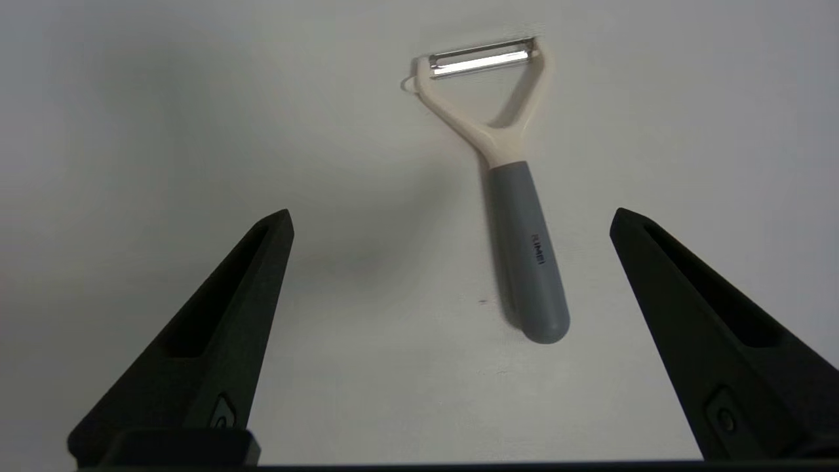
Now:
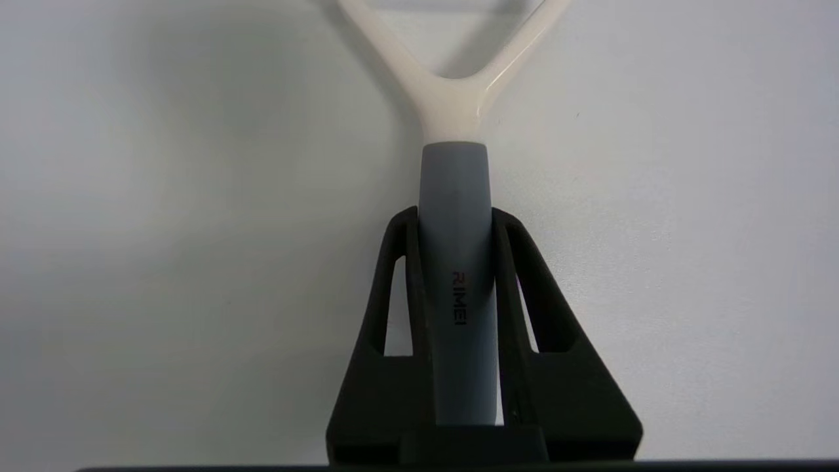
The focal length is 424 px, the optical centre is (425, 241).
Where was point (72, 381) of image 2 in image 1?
[276, 352]
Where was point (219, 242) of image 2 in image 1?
[374, 253]
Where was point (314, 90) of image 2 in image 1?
[434, 150]
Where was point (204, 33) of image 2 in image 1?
[361, 112]
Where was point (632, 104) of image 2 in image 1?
[633, 156]
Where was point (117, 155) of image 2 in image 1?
[303, 195]
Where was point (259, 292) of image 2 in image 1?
[402, 285]
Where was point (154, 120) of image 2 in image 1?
[328, 171]
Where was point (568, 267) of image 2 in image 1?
[598, 262]
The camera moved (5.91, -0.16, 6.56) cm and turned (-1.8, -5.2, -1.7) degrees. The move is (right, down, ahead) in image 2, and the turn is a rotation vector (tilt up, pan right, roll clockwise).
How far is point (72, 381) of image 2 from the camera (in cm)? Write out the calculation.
Same point in image 1: (276, 352)
Lens distortion: small
Without the rotation = (276, 352) rotated by (1.8, 5.2, 1.7) degrees = (316, 331)
Shift in x = 316 − 72 = 244 px
Pixels from centre = 316 − 425 = -109 px
Depth = (focal length × move right − pixels from centre × move ahead) ÷ shift = (424 × 5.91 − (-109) × 6.56) ÷ 244 = (2505.84 − (-715.04)) ÷ 244 = 3220.88 ÷ 244 = 13.2 cm
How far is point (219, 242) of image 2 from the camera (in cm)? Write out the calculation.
Same point in image 1: (374, 253)
Lens distortion: small
Without the rotation = (374, 253) rotated by (1.8, 5.2, 1.7) degrees = (413, 239)
Shift in x = 413 − 219 = 194 px
Pixels from centre = 413 − 425 = -12 px
Depth = (focal length × move right − pixels from centre × move ahead) ÷ shift = (424 × 5.91 − (-12) × 6.56) ÷ 194 = (2505.84 − (-78.72)) ÷ 194 = 2584.56 ÷ 194 = 13.3 cm
